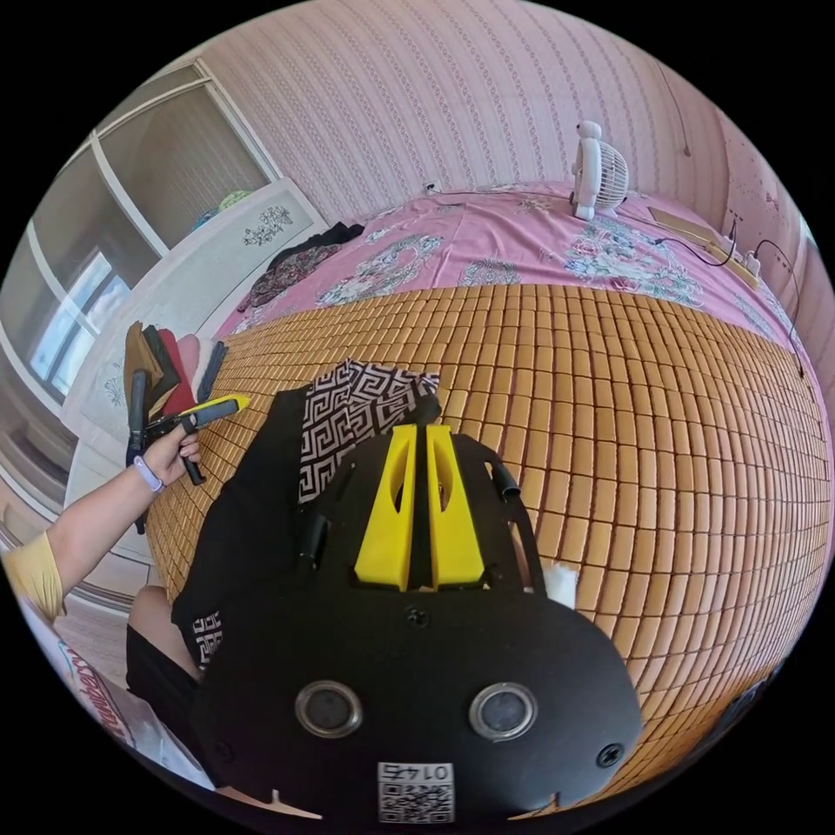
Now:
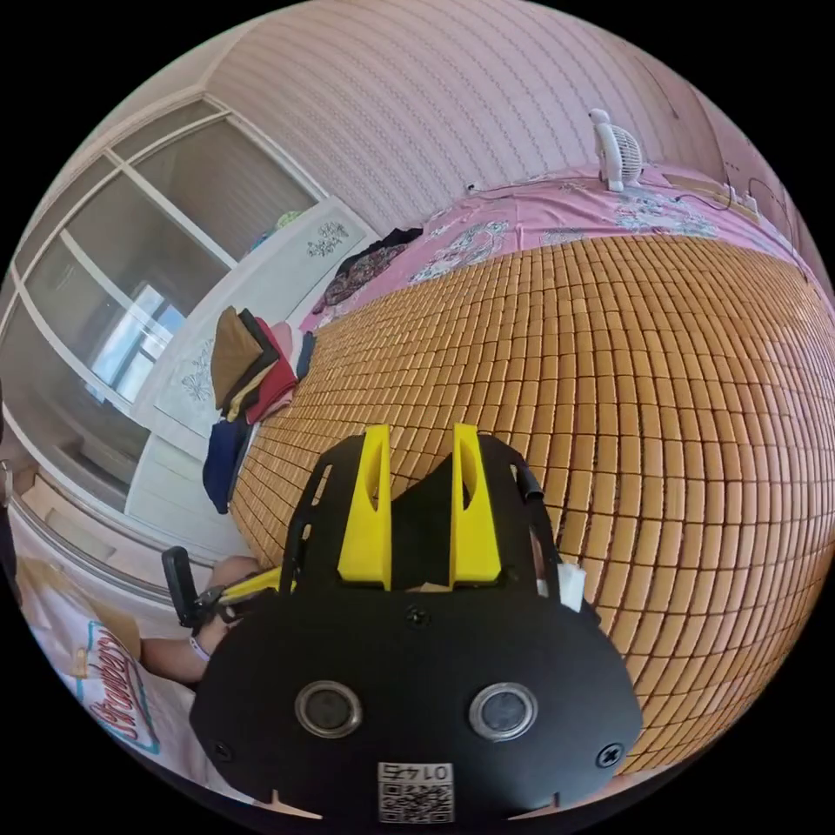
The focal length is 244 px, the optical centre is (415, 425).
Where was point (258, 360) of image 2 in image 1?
[161, 382]
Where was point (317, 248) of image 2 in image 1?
[254, 236]
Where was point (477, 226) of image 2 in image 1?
[411, 238]
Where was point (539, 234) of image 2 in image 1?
[464, 266]
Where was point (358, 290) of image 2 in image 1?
[279, 295]
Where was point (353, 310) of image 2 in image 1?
[263, 324]
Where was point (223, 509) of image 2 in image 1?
[141, 529]
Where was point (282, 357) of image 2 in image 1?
[183, 378]
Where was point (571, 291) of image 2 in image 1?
[457, 374]
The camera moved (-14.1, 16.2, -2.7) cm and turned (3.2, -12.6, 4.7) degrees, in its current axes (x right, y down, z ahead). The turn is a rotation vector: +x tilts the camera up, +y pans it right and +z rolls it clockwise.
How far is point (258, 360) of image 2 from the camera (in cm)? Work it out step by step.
Same point in image 1: (161, 382)
Lens distortion: too large to triangulate
Depth by eye: about 64.1 cm
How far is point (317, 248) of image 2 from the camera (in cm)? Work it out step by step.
Same point in image 1: (254, 236)
Lens distortion: too large to triangulate
Depth by eye: about 121.3 cm
